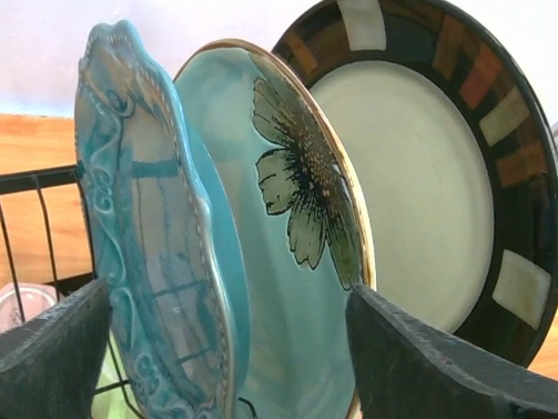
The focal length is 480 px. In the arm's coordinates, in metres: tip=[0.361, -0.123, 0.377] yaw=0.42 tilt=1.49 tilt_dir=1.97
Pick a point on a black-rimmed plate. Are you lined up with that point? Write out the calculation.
Black-rimmed plate: at (422, 90)
Going straight down, the gripper lands at: (226, 296)
Error right in the picture ≈ 0.084 m
Error up in the picture ≈ 0.105 m
Picture right, in the arm's axes = (cos(yaw), sin(yaw)) = (cos(0.42), sin(0.42)) = (0.913, 0.408)
Picture up, in the arm's axes = (-sin(yaw), cos(yaw)) = (-0.408, 0.913)
Move = error right · picture right + error up · picture up = 0.084 · (0.913, 0.408) + 0.105 · (-0.408, 0.913) = (0.034, 0.130) m
Target = tip + move = (0.361, -0.123) + (0.034, 0.130) = (0.395, 0.007) m
Length of the move = √(0.034² + 0.130²) = 0.134 m
Lined up (within 0.02 m)? 0.134 ≥ 0.02, so no
